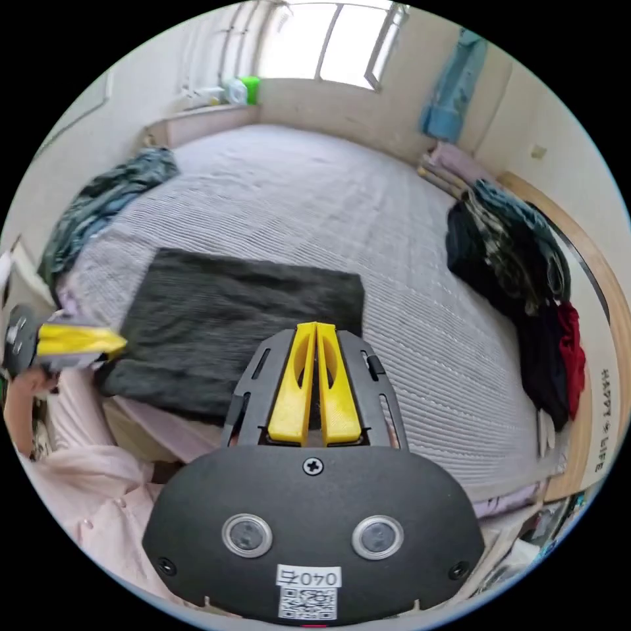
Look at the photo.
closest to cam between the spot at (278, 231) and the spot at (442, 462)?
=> the spot at (442, 462)
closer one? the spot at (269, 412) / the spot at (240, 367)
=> the spot at (269, 412)
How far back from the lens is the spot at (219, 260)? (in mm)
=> about 268 millimetres
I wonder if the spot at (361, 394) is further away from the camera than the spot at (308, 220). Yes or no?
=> no
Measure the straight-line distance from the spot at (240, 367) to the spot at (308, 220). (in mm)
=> about 371 millimetres
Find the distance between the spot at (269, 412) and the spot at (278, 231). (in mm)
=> about 387 millimetres
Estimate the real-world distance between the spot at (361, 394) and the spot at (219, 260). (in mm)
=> about 291 millimetres
